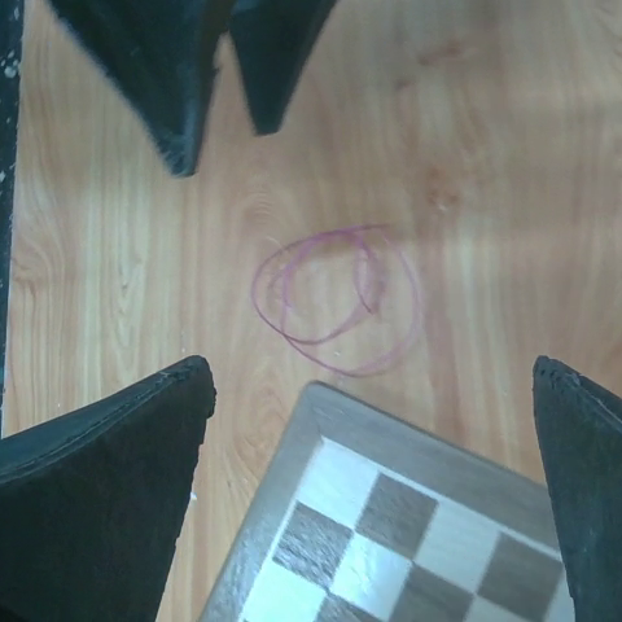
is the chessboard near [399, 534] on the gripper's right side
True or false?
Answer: true
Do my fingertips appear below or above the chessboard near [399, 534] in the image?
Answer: above
